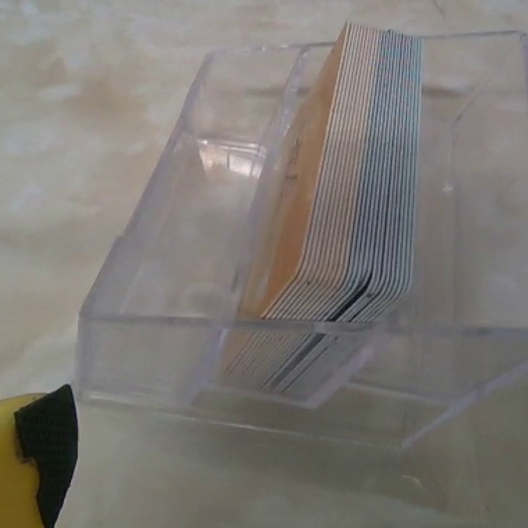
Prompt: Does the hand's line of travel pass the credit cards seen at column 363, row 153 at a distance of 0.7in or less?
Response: nope

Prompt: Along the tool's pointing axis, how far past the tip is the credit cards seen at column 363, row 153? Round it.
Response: about 4cm

